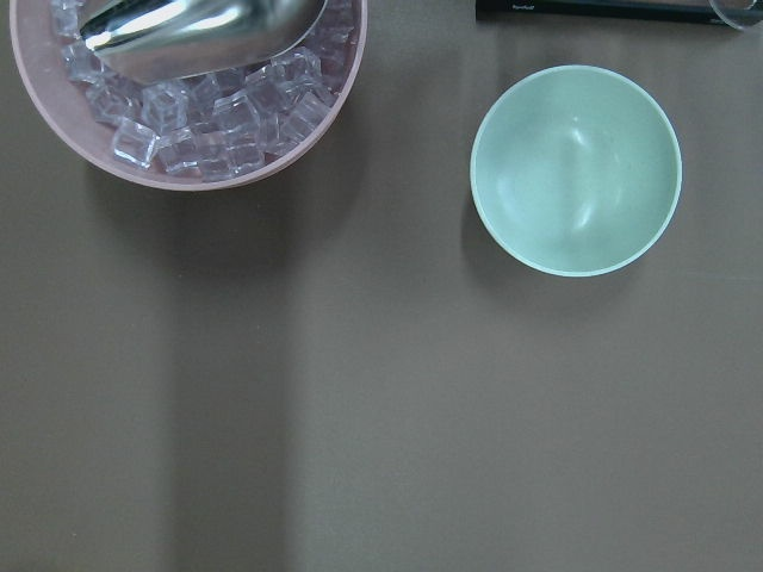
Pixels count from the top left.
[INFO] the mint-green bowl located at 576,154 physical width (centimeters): 14
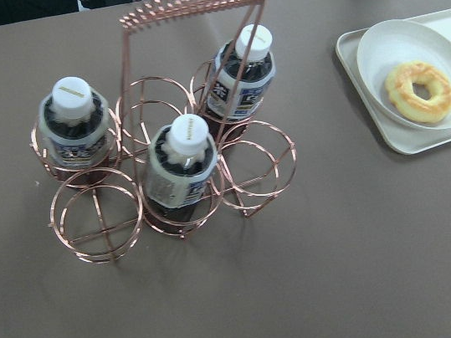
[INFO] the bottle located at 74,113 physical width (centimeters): 6
